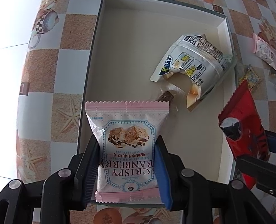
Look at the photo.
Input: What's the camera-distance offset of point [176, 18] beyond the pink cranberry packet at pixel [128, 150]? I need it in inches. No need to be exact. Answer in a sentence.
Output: Along the optical axis, point [176, 18] is offset behind the pink cranberry packet at pixel [128, 150] by 5 in.
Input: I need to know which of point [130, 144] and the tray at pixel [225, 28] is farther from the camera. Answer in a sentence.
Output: When point [130, 144] and the tray at pixel [225, 28] are compared by camera distance, the farther is the tray at pixel [225, 28].
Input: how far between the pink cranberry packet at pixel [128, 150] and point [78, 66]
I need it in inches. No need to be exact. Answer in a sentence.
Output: The distance from the pink cranberry packet at pixel [128, 150] to point [78, 66] is 6 in.
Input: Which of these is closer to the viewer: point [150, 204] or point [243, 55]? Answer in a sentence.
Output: Comparing how far point [150, 204] and point [243, 55] are from the camera, the nearer is point [150, 204].
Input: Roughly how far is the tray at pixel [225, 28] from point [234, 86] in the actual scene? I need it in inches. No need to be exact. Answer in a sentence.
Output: The tray at pixel [225, 28] and point [234, 86] sit about 4 in from each other.
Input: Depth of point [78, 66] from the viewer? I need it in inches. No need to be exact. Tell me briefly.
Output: Point [78, 66] is at a depth of 9 in.
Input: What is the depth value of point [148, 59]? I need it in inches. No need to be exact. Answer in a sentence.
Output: Seen from the camera, point [148, 59] lies at a depth of 9 in.
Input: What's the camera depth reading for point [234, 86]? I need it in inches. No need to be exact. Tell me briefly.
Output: Point [234, 86] is at a depth of 9 in.
